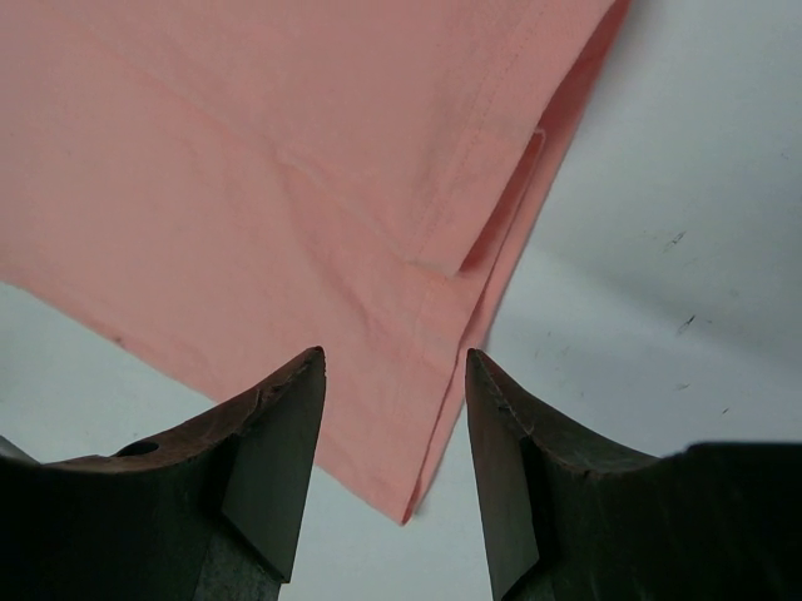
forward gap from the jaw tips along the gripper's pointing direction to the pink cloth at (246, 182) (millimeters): 134
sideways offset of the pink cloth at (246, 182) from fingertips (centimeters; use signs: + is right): -8.4
